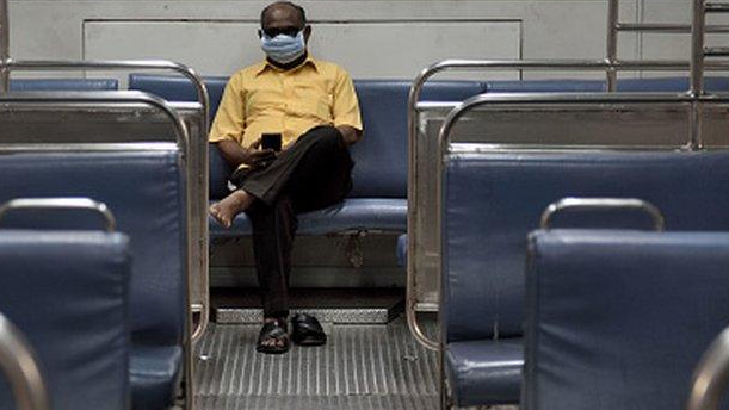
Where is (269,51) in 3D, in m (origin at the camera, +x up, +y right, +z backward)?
(0.76, -0.47, -7.28)

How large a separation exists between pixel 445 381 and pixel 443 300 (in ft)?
0.81

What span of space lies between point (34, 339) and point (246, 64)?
5.57 m

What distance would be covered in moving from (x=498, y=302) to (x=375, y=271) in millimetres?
3551

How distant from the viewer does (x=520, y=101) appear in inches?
183

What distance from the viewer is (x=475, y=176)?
4402 mm

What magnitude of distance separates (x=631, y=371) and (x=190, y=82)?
4.94 m

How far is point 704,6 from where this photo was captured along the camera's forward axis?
4.82 m

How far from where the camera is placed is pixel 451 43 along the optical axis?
330 inches

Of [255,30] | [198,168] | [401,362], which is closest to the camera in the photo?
[198,168]

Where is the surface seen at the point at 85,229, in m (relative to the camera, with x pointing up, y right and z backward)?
(-0.07, -0.78, -4.12)

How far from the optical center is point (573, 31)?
845cm

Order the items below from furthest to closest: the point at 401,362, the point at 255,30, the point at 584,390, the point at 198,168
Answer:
the point at 255,30, the point at 401,362, the point at 198,168, the point at 584,390

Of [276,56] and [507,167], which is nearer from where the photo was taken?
[507,167]

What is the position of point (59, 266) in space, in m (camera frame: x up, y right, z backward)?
(-0.12, -0.58, -2.79)

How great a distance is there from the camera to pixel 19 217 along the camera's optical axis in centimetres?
418

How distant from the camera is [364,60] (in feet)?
27.3

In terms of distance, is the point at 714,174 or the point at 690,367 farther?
the point at 714,174

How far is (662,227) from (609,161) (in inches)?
14.5

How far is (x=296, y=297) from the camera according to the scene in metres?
7.75

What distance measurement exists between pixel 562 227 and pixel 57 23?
4620mm

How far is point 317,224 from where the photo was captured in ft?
23.1

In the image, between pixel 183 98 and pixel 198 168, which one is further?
pixel 183 98
